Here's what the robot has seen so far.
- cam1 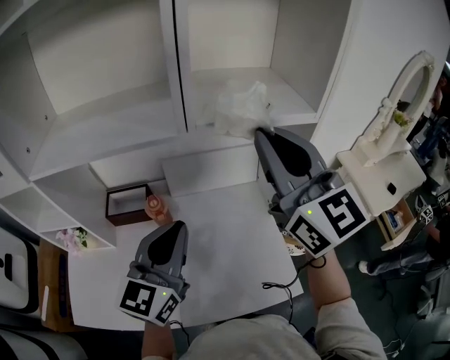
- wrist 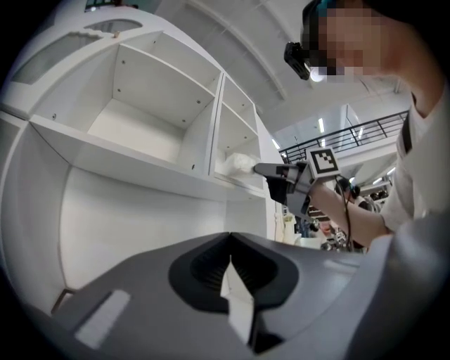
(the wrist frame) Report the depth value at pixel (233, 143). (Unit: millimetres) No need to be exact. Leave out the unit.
587
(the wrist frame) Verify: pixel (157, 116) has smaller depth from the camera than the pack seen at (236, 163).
No.
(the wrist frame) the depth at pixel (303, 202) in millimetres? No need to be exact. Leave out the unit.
195
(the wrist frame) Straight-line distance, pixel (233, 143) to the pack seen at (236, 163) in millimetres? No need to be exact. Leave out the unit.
365
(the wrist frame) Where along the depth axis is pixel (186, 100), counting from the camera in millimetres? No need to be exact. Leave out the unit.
337
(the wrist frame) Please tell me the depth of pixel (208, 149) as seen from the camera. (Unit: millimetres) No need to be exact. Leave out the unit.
262
